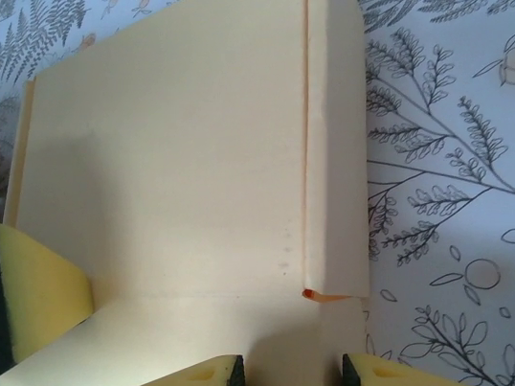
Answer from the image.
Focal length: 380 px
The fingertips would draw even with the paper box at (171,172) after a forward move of 4.7 cm.
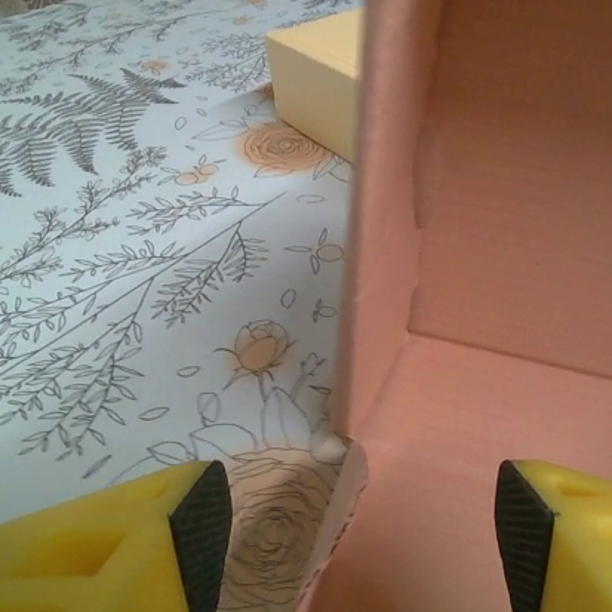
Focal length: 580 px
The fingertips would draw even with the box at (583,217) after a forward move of 5.3 cm.
